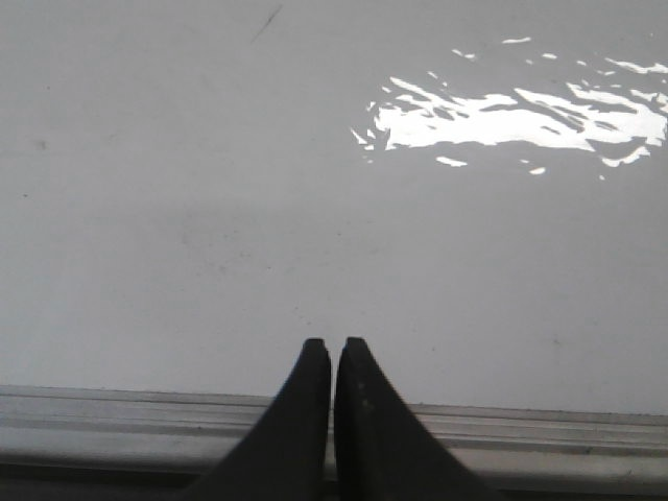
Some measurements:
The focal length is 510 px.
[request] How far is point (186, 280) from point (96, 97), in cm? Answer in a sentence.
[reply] The distance of point (186, 280) from point (96, 97) is about 7.2 cm.
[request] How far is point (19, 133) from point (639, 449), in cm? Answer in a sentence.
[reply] The distance of point (19, 133) from point (639, 449) is about 21.8 cm.
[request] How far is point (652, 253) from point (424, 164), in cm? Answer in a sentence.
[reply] The distance of point (652, 253) from point (424, 164) is about 7.7 cm.
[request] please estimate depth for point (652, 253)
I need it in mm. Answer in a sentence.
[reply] The camera is separated from point (652, 253) by 165 mm.
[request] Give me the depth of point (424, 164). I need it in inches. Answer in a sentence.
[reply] From the viewpoint of this photo, point (424, 164) is 6.8 in away.
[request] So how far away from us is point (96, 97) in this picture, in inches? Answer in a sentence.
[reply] Point (96, 97) is at a depth of 7.0 in.
